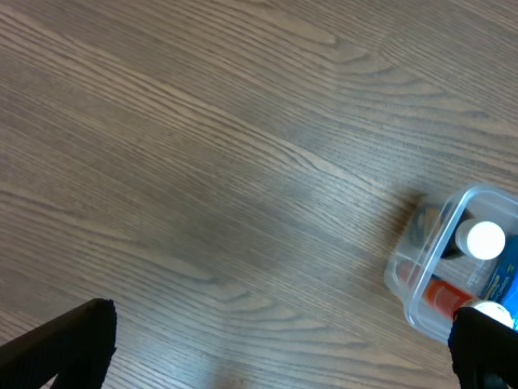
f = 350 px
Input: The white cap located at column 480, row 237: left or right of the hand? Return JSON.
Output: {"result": "right"}
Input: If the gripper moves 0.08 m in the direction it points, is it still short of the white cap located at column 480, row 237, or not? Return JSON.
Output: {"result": true}
